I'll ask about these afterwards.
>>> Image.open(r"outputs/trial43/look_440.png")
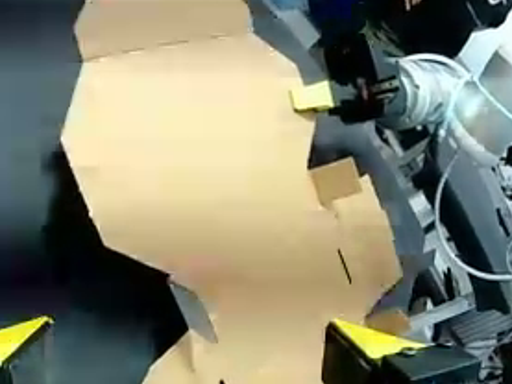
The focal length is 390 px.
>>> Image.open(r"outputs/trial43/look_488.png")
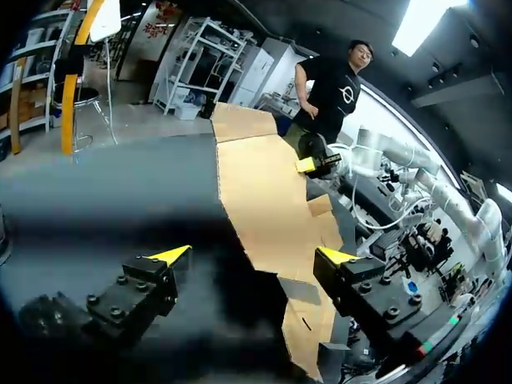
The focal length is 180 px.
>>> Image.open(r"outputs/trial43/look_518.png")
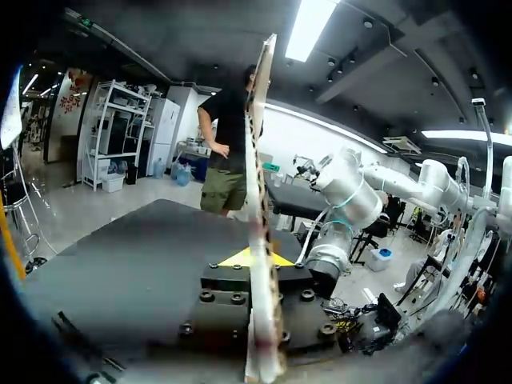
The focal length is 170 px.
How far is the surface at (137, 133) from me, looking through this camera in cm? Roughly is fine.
281 cm
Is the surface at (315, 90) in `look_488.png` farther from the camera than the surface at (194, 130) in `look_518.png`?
no
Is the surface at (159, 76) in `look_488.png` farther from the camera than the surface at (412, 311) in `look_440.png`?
yes
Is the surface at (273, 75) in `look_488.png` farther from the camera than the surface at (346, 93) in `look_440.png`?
yes
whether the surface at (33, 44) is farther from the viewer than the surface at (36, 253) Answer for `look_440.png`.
yes
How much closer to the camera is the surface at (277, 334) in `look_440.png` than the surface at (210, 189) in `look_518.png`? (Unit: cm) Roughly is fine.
85 cm
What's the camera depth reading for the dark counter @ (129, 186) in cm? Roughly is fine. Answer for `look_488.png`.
27 cm
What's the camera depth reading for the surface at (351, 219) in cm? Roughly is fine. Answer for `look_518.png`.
34 cm
